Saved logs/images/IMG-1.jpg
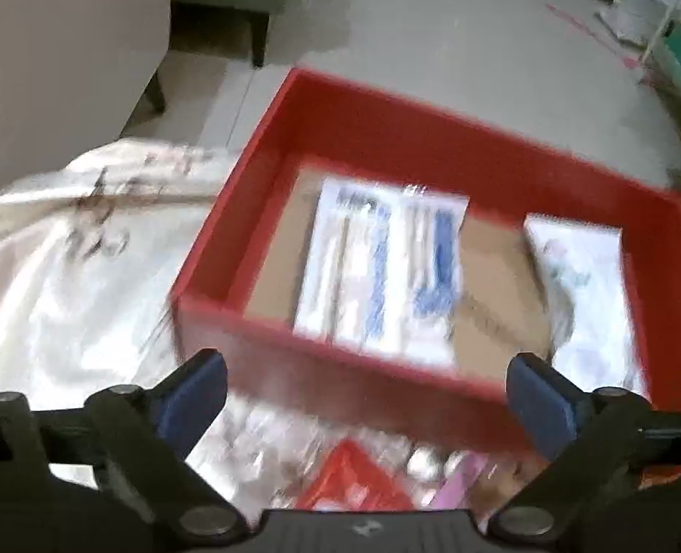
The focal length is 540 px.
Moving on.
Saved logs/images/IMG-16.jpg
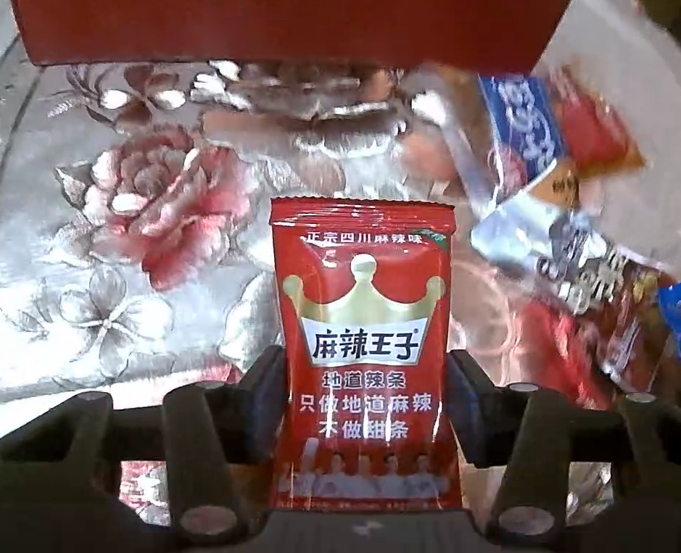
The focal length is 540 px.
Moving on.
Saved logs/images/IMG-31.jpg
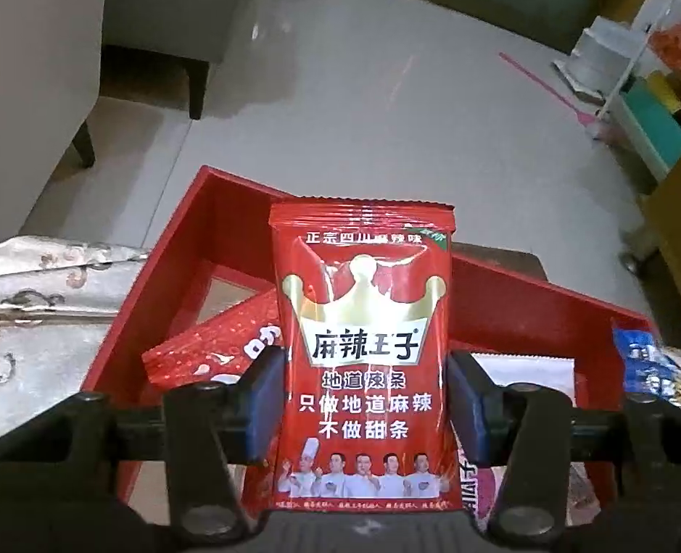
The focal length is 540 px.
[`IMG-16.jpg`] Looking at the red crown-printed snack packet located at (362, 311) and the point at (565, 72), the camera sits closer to the red crown-printed snack packet located at (362, 311).
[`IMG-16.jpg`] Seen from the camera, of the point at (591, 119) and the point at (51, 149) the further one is the point at (591, 119).
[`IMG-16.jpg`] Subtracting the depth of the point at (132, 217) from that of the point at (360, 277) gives -5.0 cm.
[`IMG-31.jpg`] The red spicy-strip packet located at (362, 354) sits 14.9 cm from the camera.
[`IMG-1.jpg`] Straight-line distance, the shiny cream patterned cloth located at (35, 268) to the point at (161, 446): 22.9 cm.
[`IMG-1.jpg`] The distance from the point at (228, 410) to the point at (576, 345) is 18.6 cm.
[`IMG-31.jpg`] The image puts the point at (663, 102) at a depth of 96.1 cm.
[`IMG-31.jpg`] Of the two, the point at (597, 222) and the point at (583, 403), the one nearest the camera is the point at (583, 403).
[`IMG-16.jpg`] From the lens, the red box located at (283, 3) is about 22.8 cm away.
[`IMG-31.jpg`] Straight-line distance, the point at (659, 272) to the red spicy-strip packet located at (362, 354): 96.5 cm.
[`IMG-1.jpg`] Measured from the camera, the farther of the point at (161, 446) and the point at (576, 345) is the point at (576, 345).
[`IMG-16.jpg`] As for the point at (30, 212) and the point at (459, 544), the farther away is the point at (30, 212).
